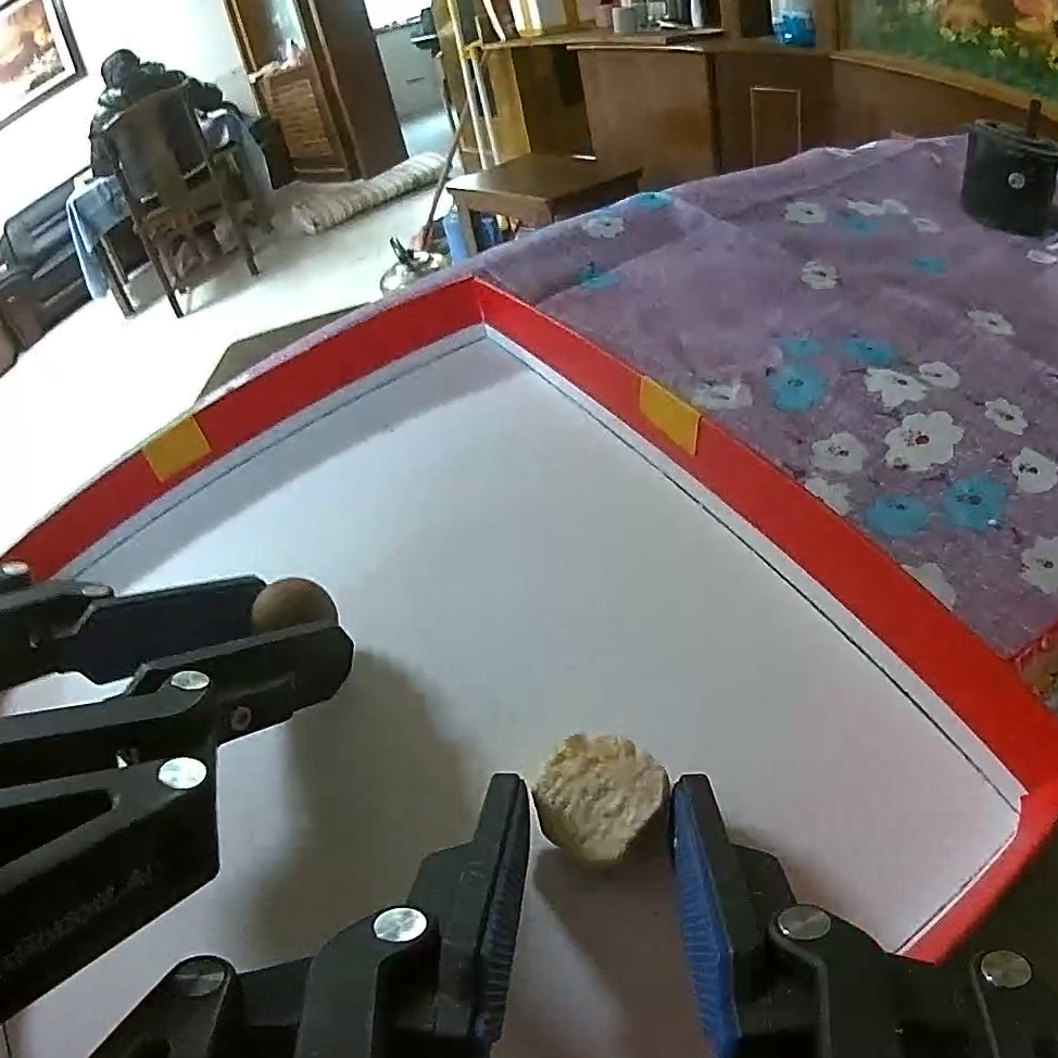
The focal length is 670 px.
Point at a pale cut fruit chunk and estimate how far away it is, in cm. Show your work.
Pixel: (601, 809)
Opposite edges: (557, 847), (639, 748)
Size in the image = √((639 - 557)² + (847 - 748)²) = 129 px
True size ≈ 2.3 cm
Depth = focal length × true size / size in the image = 670 × 2.3 / 129 = 11.9 cm
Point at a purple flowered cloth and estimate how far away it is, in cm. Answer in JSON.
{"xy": [962, 378], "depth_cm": 20.5}
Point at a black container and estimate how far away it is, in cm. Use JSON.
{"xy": [1011, 166], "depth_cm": 25.5}
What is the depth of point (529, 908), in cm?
12.1
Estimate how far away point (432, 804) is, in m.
0.136
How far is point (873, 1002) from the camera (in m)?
0.061
